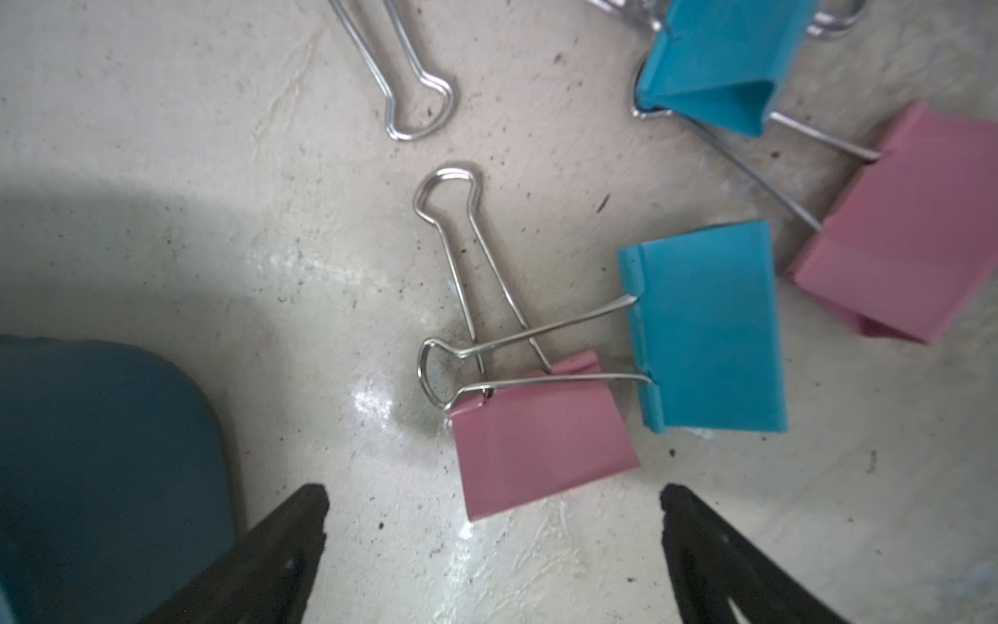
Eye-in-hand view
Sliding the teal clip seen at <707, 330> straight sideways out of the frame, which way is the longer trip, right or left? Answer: left
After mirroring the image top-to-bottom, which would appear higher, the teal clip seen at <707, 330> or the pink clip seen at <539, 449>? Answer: the pink clip
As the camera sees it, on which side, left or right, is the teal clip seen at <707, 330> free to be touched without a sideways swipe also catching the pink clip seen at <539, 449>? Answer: right
